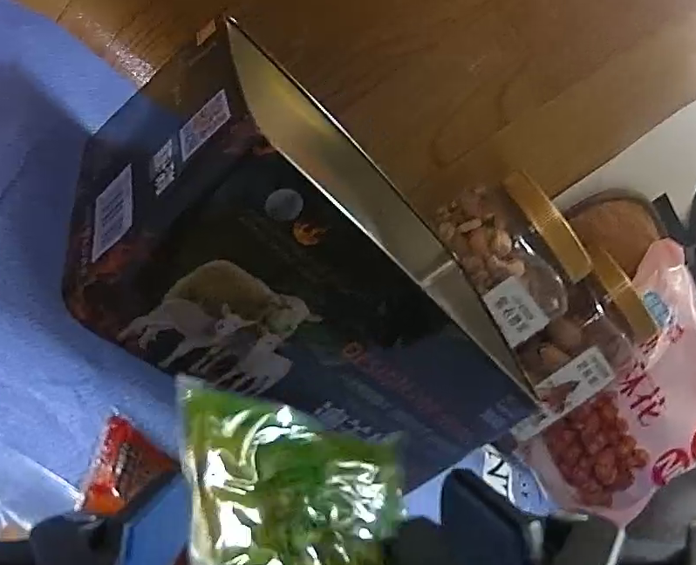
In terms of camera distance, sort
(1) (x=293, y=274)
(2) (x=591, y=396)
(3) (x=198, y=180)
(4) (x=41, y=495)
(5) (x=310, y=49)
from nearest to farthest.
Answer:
(4) (x=41, y=495)
(3) (x=198, y=180)
(1) (x=293, y=274)
(5) (x=310, y=49)
(2) (x=591, y=396)

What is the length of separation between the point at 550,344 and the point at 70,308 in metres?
0.37

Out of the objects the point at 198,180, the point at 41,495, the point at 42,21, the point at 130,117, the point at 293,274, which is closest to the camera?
the point at 41,495

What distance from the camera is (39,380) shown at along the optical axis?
0.15 m

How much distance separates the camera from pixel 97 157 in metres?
0.24

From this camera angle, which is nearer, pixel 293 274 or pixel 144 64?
pixel 293 274

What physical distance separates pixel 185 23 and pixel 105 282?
0.729 feet

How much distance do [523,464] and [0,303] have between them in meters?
0.46

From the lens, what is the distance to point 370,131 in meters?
0.43

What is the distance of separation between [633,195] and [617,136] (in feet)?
0.23

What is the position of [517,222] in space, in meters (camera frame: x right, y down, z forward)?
(0.110, -0.040, 0.412)

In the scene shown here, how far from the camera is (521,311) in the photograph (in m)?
0.42

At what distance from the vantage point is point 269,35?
36.5cm

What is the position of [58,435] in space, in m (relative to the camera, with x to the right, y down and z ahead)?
(-0.073, 0.038, 0.149)

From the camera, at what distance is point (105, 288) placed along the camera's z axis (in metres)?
0.18

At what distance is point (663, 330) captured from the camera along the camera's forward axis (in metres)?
0.52

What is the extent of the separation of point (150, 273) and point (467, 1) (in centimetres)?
28.5

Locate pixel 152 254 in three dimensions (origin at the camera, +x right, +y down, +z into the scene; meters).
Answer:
(-0.056, -0.009, 0.180)

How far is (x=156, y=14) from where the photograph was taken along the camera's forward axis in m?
0.34

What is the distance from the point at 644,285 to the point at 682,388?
9.9 cm

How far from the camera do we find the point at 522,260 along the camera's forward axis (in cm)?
40.7

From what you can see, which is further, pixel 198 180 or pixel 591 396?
pixel 591 396
